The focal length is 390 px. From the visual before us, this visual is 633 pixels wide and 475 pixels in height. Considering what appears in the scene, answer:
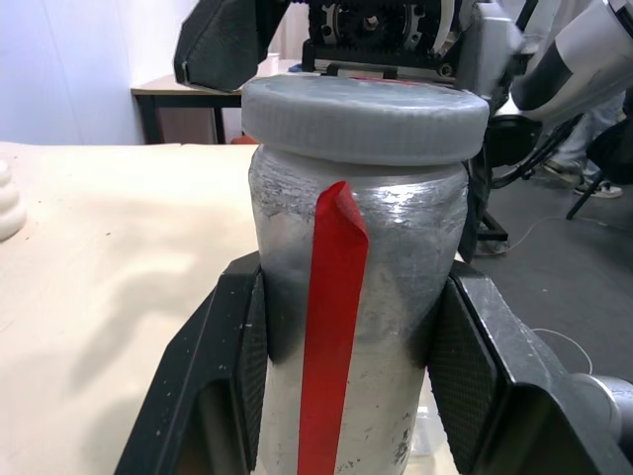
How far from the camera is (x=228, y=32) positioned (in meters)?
0.11

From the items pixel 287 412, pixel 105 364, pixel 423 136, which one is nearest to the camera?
pixel 423 136

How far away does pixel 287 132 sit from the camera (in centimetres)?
6.6

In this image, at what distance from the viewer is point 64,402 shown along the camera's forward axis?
25.3 cm

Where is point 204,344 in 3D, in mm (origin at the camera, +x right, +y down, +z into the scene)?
(-18, 18, 64)

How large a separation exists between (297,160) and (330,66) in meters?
0.10

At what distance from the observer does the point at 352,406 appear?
0.267 ft

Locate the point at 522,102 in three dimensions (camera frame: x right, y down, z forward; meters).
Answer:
(0.187, -0.122, 0.346)

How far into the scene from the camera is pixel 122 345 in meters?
0.30

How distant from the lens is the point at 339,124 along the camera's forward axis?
6.1 cm

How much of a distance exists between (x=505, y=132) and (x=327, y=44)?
10.93 inches

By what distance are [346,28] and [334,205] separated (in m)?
0.10

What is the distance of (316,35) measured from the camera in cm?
14.3

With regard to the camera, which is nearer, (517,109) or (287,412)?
(287,412)

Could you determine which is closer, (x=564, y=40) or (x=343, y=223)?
(x=343, y=223)

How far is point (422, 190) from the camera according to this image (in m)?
0.07

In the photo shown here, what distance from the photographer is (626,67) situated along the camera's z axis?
11.61 inches

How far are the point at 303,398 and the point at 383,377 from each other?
0.02 m

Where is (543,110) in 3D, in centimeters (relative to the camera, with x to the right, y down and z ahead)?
(20.2, -11.3, 33.9)

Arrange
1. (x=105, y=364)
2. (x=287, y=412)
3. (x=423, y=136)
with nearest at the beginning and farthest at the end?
(x=423, y=136) → (x=287, y=412) → (x=105, y=364)

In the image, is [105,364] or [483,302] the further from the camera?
[105,364]

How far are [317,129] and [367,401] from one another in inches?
2.22
